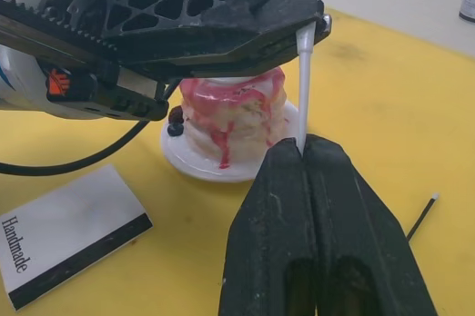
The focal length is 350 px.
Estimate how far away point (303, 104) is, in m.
0.098
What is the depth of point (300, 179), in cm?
7.3
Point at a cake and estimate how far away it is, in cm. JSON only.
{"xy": [235, 120], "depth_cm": 23.5}
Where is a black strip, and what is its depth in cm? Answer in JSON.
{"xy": [20, 297], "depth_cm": 19.9}
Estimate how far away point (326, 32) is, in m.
0.099
